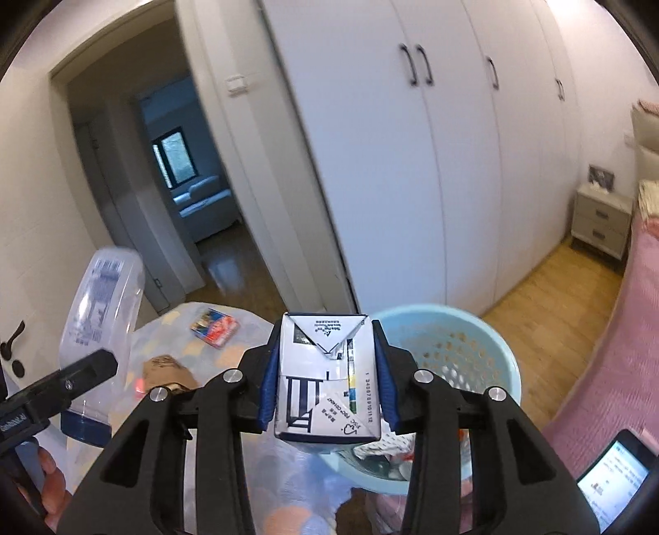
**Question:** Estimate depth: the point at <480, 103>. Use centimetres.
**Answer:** about 59.1 centimetres

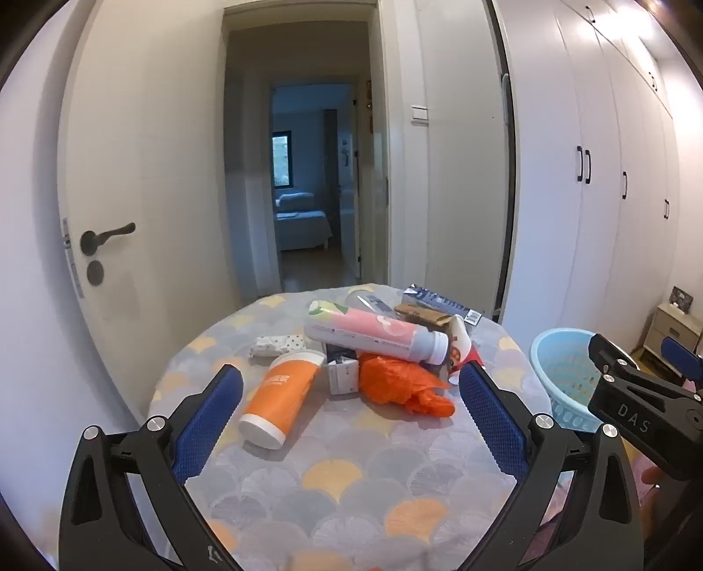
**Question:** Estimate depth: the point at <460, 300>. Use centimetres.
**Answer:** about 96.8 centimetres

